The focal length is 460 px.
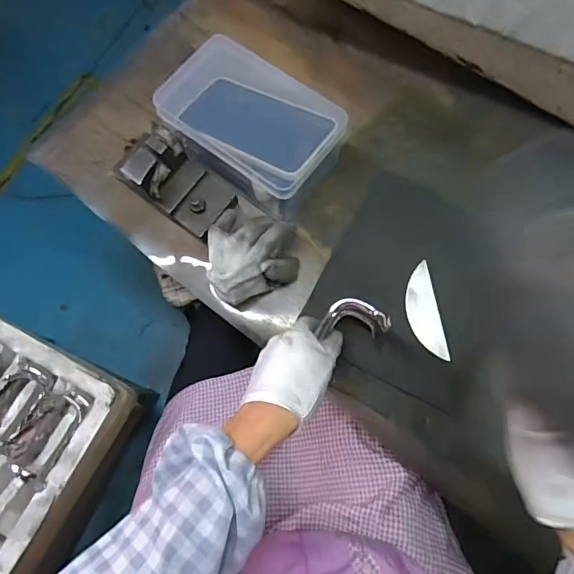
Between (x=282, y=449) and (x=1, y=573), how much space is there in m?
0.34

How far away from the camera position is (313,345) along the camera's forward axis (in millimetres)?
398

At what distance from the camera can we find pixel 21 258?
144.2 cm

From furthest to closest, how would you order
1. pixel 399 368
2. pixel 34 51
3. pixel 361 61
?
pixel 34 51 → pixel 361 61 → pixel 399 368

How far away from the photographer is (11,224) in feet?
4.71

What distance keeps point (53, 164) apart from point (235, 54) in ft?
0.78

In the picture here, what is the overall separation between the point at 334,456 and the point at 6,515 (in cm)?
38.6

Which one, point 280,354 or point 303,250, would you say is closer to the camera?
point 280,354

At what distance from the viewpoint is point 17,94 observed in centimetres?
149.7

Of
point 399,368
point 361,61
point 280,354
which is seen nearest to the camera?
point 280,354

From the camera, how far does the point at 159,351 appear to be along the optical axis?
128.5 centimetres

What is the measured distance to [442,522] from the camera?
1.610 feet

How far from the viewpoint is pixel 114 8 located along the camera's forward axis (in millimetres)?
1888

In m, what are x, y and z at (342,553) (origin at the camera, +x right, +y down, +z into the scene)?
(0.049, 0.236, 0.409)

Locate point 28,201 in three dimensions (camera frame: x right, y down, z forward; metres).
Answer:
(-0.813, -0.269, 1.452)

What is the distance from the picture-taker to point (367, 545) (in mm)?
418

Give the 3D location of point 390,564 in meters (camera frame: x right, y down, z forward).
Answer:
(0.091, 0.245, 0.409)

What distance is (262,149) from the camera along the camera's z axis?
1.665 ft

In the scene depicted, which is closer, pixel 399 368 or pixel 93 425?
pixel 399 368

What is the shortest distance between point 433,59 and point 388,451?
1.512 ft

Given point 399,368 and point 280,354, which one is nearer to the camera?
point 280,354

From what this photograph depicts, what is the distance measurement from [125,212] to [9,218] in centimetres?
114.8

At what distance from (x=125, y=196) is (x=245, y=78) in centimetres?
18.3
